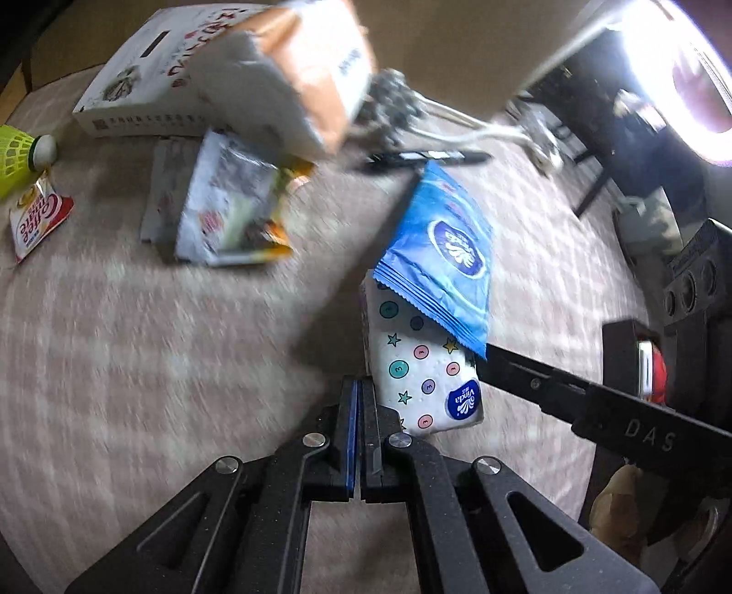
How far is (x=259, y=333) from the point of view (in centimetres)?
11.7

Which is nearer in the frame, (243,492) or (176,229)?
(243,492)

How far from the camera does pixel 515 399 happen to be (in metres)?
0.166

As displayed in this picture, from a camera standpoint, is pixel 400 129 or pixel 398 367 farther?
pixel 400 129

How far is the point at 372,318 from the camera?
4.65 inches

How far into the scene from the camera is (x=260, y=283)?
12.1 cm

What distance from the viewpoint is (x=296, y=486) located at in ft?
0.186

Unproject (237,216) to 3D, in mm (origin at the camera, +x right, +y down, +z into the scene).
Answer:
(-61, -45, 121)

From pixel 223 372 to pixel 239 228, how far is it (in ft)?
0.219

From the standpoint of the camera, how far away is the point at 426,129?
18.4 cm

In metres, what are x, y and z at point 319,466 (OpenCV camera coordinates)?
(-0.012, 0.044, 0.069)

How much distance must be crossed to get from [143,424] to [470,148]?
0.288m

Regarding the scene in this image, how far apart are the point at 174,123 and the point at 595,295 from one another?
414mm

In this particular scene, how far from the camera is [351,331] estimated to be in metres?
0.133

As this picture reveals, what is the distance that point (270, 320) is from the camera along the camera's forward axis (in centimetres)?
12.0

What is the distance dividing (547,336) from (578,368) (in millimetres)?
67

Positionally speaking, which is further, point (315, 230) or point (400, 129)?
point (400, 129)
